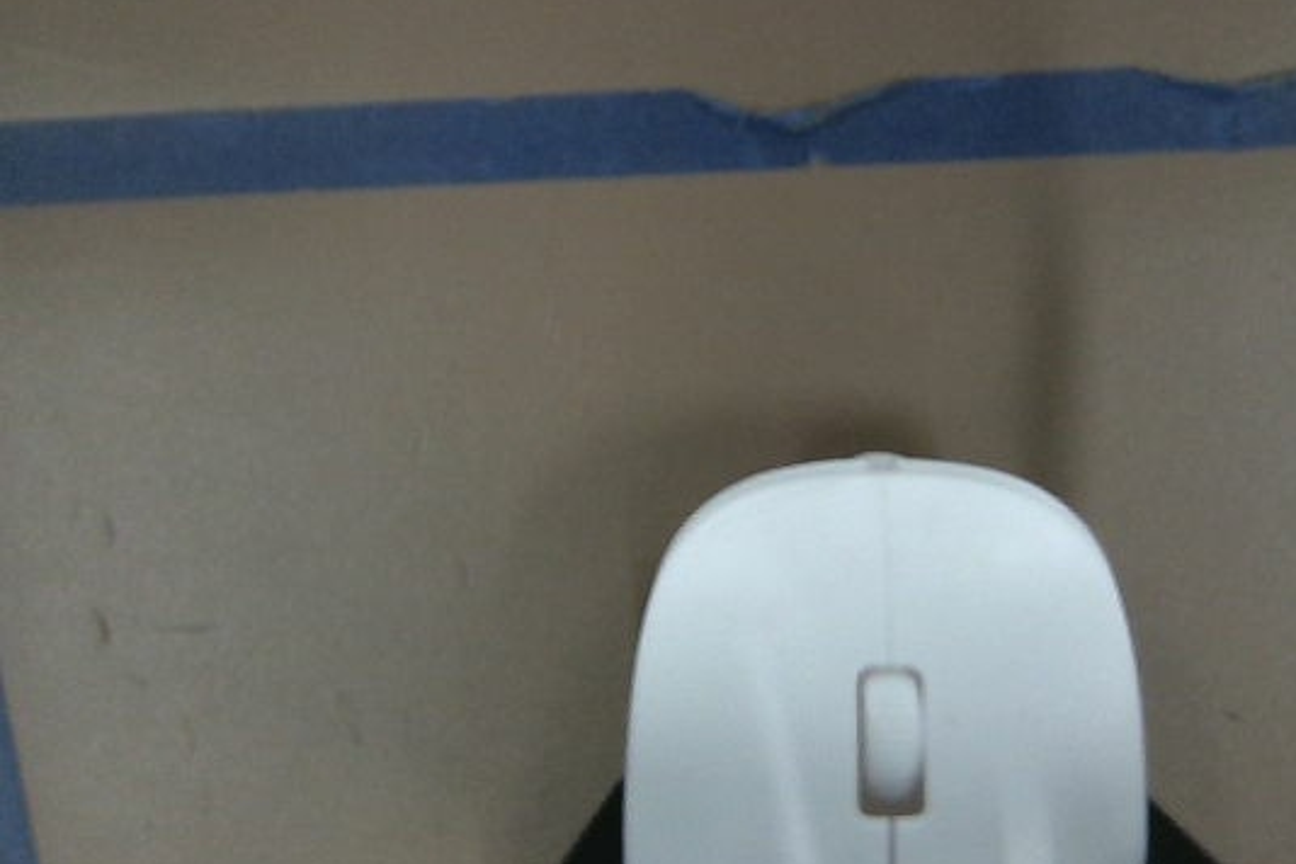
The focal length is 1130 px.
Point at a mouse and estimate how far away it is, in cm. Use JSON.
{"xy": [887, 794], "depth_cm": 12.6}
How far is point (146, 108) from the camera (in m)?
0.138
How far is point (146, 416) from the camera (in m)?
0.146
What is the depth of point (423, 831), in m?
0.159
